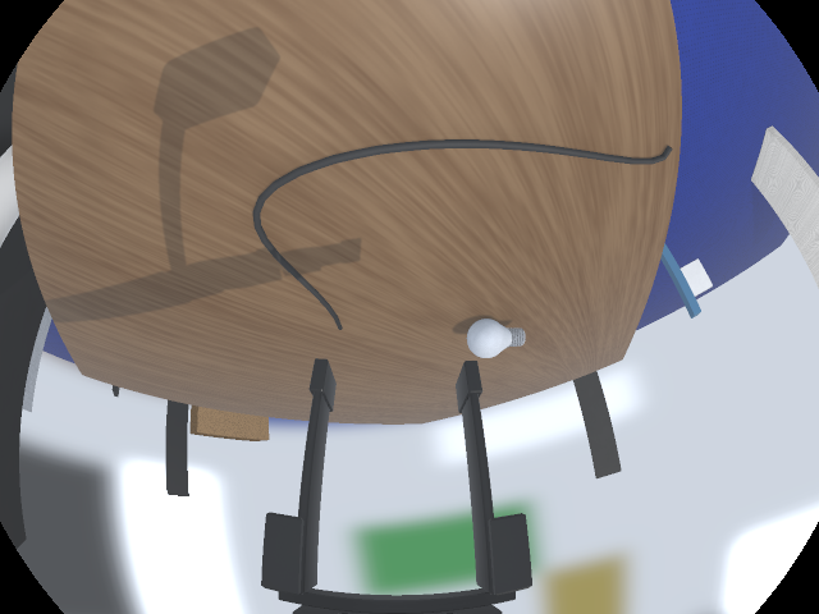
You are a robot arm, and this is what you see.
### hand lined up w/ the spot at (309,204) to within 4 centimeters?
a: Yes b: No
b

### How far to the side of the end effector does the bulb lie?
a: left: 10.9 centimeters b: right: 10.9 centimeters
b

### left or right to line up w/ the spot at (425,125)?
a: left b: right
b

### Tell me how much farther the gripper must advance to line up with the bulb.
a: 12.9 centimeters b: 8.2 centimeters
a

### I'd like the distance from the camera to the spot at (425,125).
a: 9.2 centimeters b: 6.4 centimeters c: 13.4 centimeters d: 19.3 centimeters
c

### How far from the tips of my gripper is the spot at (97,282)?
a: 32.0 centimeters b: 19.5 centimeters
a

